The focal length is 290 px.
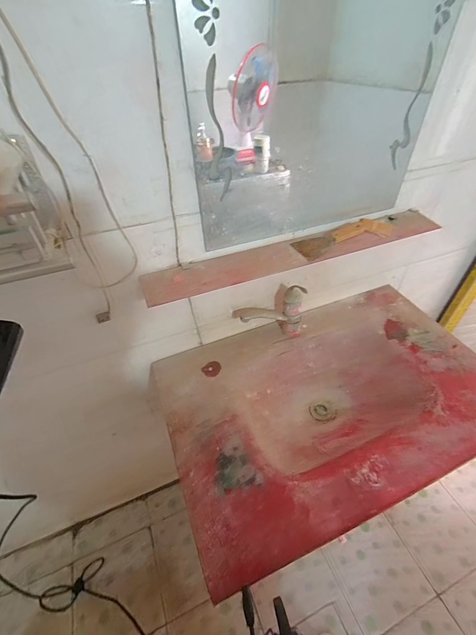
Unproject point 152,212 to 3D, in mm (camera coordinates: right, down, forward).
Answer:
(-155, -192, 524)

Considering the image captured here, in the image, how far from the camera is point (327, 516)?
0.53m

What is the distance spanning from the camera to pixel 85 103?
0.40 metres

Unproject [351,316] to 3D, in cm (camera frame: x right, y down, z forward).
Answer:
(34.7, -0.3, 87.8)

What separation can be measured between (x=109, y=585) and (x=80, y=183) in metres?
1.33

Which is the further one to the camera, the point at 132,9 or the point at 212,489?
the point at 212,489

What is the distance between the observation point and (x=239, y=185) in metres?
0.55

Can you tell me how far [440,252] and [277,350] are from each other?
0.70 m

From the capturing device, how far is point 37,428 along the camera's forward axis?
3.526 ft

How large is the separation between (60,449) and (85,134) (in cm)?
116.3

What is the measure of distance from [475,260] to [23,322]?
1.72m

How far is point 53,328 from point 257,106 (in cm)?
172.2

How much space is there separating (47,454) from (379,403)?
3.878ft

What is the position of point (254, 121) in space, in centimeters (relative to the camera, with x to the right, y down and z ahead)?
(10.8, -126.1, 184.6)

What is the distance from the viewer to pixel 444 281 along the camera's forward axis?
107.7 cm

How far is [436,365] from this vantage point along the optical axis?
2.392 feet

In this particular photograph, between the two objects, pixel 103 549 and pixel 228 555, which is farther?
pixel 103 549

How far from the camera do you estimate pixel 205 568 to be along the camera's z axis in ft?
1.55

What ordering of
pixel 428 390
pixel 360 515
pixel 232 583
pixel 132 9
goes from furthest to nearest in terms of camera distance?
pixel 428 390, pixel 360 515, pixel 232 583, pixel 132 9

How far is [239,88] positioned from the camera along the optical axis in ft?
5.36

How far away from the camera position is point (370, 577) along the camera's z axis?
103.2 centimetres

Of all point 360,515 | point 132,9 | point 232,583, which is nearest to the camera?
point 132,9

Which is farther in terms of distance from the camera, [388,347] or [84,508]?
[84,508]
